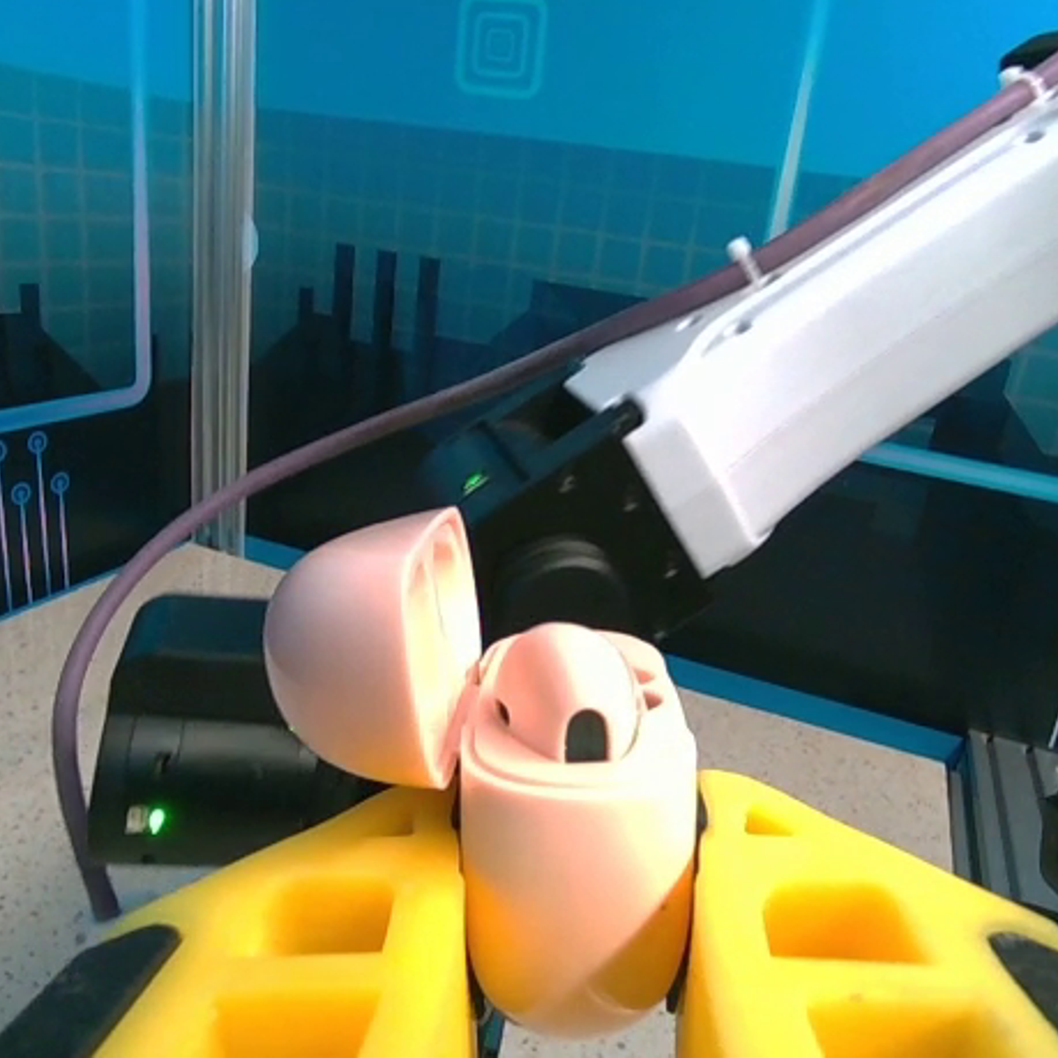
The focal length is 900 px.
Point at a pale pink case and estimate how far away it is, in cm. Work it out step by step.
Position in the image: (575, 849)
Endpoints: (359, 531), (676, 967)
Apparent size = sqrt((676 - 359)^2 + (967 - 531)^2) = 539 px
True size ≈ 4.5 cm
Depth = focal length * true size / apparent size = 900 * 4.5 / 539 = 7.5 cm
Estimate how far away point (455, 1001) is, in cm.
6.0
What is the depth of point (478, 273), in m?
0.771
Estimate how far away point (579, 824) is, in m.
0.068
